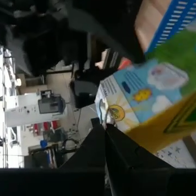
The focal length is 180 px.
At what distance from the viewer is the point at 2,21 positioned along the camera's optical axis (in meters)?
0.202

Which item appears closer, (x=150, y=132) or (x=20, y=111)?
(x=150, y=132)

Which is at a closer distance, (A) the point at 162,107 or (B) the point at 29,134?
(A) the point at 162,107

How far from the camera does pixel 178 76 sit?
0.107 metres

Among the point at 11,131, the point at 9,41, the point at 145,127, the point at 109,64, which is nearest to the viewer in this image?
the point at 145,127

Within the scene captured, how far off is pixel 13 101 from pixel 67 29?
5116mm

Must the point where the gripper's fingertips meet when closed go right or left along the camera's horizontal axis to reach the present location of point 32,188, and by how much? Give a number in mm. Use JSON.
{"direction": "left", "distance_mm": 18}

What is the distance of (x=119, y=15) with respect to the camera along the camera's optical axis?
15.4 centimetres

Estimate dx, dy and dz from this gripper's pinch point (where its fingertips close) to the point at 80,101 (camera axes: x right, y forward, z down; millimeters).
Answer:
(-28, 130, -16)

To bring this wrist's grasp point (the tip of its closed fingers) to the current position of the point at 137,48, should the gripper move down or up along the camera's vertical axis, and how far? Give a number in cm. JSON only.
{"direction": "up", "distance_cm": 5.9}

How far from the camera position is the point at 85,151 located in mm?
69

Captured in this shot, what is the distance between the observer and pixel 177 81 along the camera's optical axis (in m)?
0.105

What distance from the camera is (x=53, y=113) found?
520.7cm

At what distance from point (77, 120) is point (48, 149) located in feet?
6.590

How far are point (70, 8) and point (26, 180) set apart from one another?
15.0 centimetres

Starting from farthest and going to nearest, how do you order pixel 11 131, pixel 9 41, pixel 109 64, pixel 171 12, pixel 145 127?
1. pixel 11 131
2. pixel 109 64
3. pixel 171 12
4. pixel 9 41
5. pixel 145 127

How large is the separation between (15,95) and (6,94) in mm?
235

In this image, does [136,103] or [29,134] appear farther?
[29,134]

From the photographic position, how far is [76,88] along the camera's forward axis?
215 mm

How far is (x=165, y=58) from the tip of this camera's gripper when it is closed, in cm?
6.2

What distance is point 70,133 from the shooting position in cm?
505.0

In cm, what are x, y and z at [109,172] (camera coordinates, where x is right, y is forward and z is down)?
(0.6, 8.5, 3.6)

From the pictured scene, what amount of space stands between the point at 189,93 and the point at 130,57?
5.3cm

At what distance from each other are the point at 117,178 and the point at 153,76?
6.6cm

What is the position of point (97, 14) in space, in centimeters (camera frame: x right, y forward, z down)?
(-0.1, 15.1, -7.1)

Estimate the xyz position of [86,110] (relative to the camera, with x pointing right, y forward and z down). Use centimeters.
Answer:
(-28.7, 442.8, 30.8)

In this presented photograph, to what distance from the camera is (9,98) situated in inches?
184.57
